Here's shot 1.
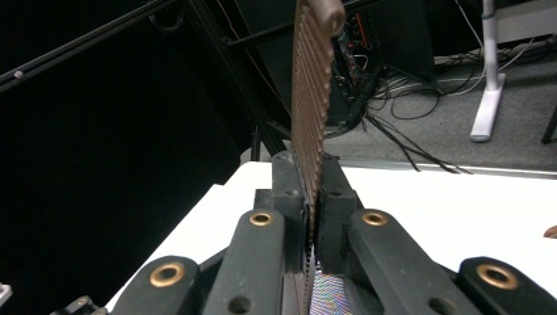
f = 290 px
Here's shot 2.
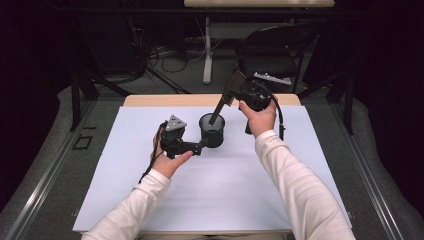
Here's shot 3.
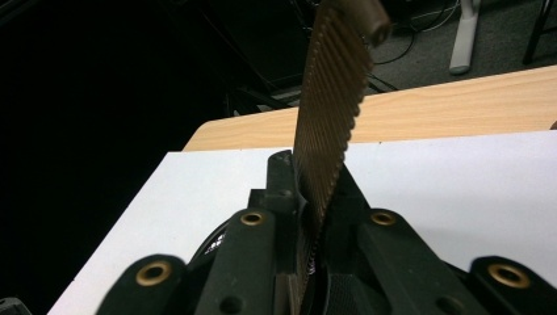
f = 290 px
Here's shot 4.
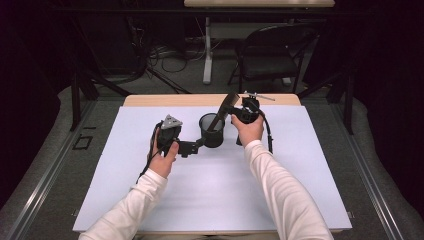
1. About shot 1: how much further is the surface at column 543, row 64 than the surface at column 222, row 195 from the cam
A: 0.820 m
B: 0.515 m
A
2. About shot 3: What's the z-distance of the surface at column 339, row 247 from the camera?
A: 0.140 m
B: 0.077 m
B
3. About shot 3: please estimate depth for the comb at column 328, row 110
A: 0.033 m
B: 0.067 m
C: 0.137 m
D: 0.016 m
B
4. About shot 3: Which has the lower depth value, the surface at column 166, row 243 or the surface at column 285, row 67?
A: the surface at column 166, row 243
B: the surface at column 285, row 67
A
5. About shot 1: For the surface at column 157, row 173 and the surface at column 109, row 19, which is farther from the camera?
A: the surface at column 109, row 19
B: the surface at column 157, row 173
B
